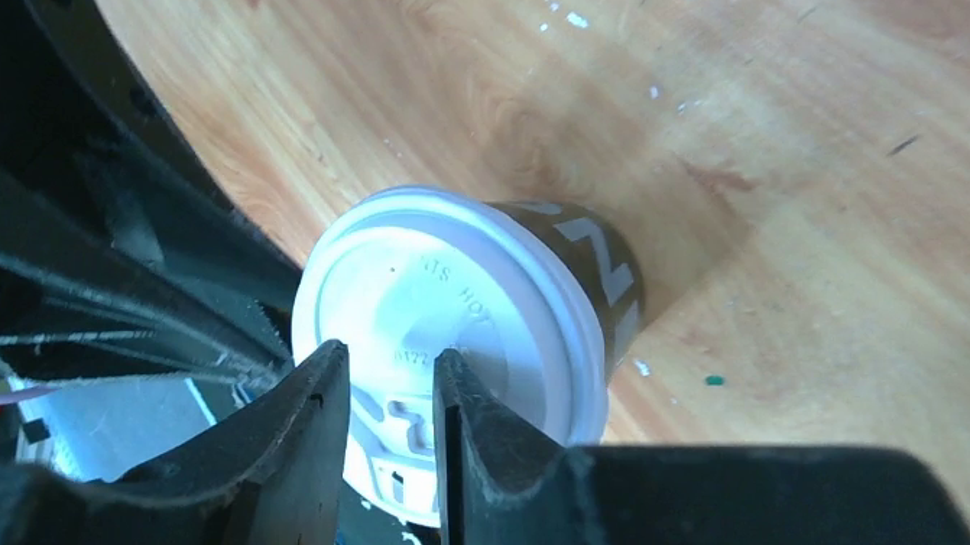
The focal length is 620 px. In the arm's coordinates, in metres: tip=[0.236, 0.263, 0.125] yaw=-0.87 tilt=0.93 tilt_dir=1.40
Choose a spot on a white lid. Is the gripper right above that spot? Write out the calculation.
White lid: at (431, 278)
Going straight down, the gripper lands at: (403, 351)
Error right in the image ≈ 0.009 m
Error up in the image ≈ 0.020 m
Image right, in the arm's axes = (cos(yaw), sin(yaw)) = (cos(-0.87), sin(-0.87)) = (0.645, -0.764)
Image up, in the arm's axes = (-sin(yaw), cos(yaw)) = (0.764, 0.645)
Move = error right × image right + error up × image up = 0.009 × (0.645, -0.764) + 0.020 × (0.764, 0.645) = (0.021, 0.006) m
Goal = tip + move = (0.236, 0.263) + (0.021, 0.006) = (0.257, 0.269) m
Distance to move = √(0.021² + 0.006²) = 0.022 m
Lined up (within 0.02 m)? 0.022 ≥ 0.02, so no
